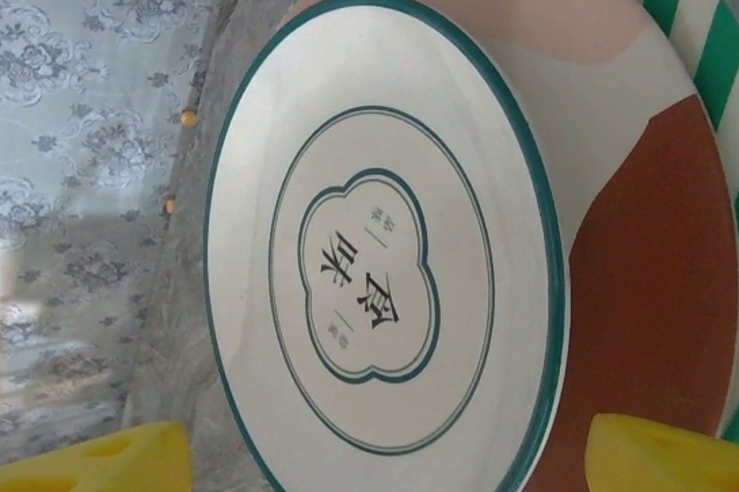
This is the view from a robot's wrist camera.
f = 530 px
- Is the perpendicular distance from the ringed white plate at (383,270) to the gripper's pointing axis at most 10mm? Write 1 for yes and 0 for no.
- 0
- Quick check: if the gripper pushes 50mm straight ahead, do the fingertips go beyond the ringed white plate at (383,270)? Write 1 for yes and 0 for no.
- 0
